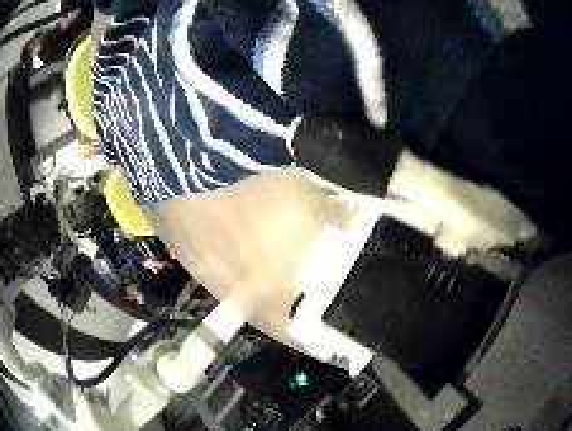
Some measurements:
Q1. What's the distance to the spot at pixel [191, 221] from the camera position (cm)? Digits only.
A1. 22.9

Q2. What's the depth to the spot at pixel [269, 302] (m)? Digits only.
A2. 0.227

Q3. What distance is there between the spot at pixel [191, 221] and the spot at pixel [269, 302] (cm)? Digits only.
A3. 14.2

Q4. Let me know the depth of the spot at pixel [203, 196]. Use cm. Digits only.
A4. 17.0

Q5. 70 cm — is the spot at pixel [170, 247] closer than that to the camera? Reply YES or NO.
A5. YES.

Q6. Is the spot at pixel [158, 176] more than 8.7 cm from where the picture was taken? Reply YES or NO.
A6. YES.

